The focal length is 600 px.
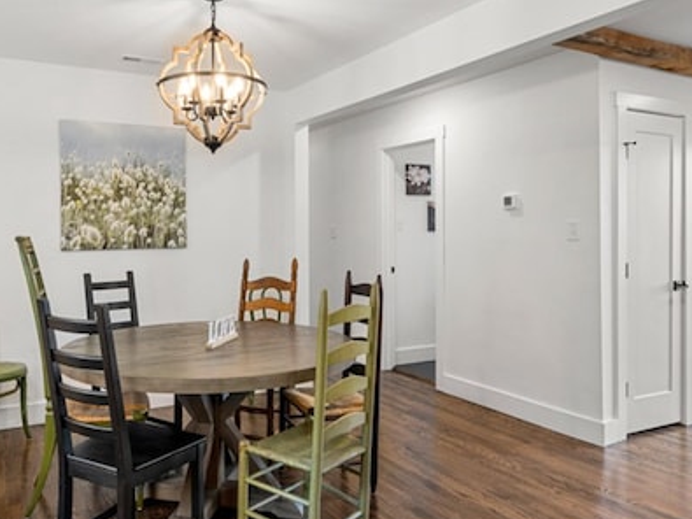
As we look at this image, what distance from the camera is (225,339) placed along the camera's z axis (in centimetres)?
280

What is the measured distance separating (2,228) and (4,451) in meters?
1.43

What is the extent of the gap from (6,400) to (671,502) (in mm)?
3880

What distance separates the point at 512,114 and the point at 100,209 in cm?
298

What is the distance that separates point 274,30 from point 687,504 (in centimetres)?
319

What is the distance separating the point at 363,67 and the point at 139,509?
2911 mm

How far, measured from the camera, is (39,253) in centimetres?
391

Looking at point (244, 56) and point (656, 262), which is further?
point (656, 262)

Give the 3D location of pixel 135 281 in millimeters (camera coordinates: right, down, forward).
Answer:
(-1547, 160, 4262)

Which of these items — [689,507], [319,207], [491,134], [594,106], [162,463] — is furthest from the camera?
[319,207]

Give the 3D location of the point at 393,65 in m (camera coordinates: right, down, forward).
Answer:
(0.28, -1.18, 3.68)

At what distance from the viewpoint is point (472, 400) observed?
184 inches

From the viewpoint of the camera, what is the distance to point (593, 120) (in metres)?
3.84

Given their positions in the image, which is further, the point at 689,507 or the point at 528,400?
the point at 528,400

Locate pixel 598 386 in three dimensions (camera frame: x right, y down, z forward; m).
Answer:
(1.49, 0.75, 3.85)

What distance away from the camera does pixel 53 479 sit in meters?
3.03

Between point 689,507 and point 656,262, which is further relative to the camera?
point 656,262

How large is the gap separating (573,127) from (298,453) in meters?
2.78

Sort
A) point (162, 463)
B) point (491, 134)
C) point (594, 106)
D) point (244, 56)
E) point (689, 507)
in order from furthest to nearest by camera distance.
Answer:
point (491, 134), point (594, 106), point (689, 507), point (244, 56), point (162, 463)

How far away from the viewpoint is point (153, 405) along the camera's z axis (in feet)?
14.3

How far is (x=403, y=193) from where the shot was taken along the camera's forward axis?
5.74m

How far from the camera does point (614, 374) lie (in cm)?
390

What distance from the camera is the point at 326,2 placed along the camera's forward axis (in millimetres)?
3004
